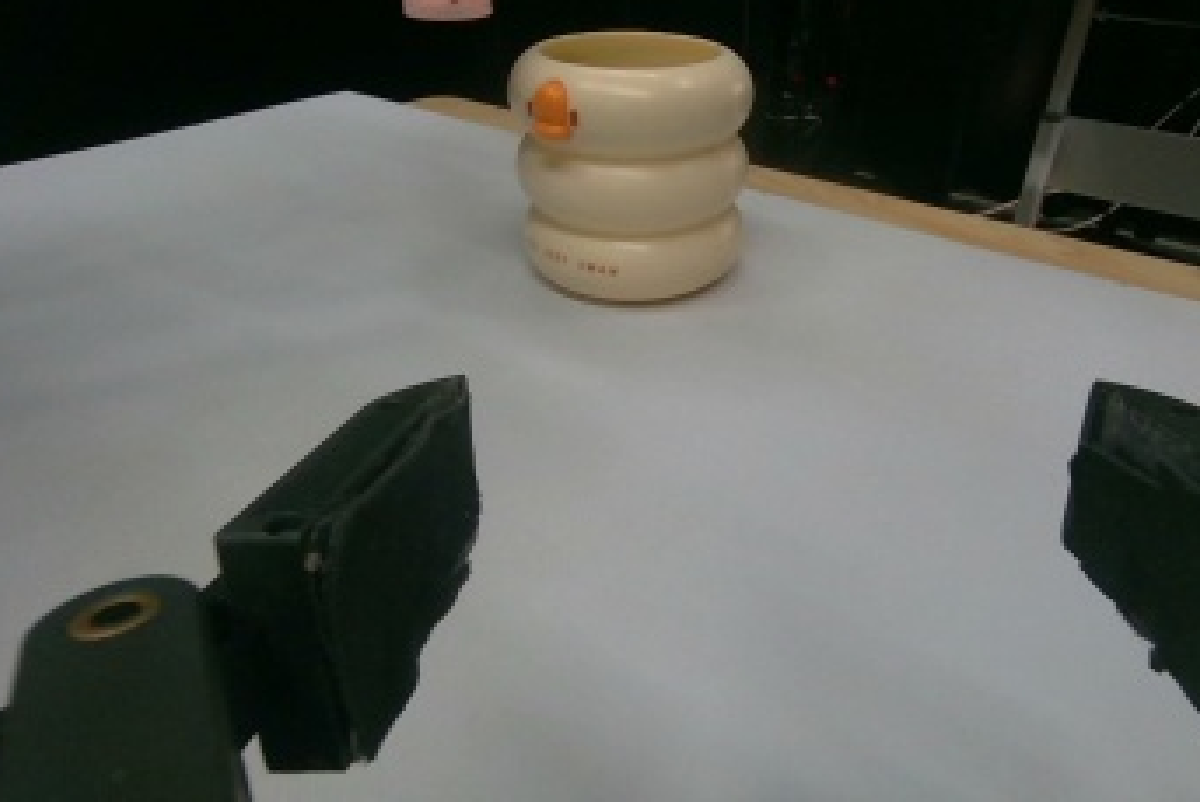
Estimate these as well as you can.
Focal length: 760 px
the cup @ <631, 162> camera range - 30.2 cm.
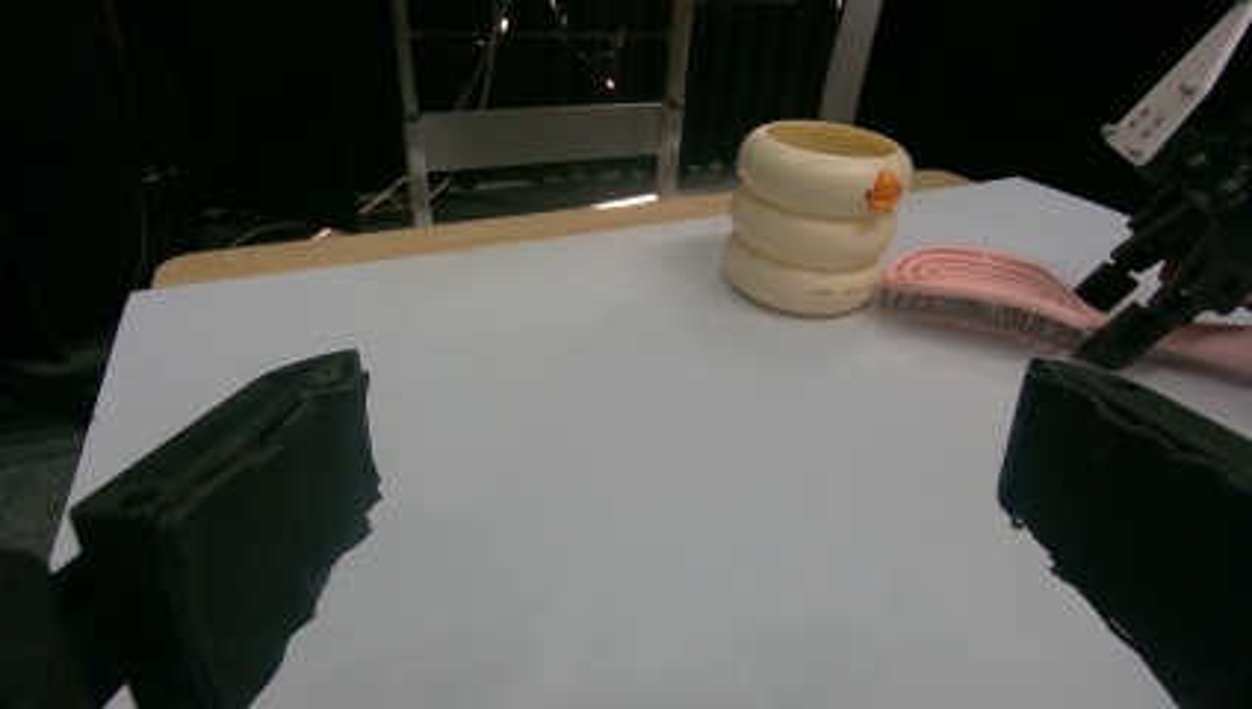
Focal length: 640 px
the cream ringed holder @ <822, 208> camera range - 35.8 cm.
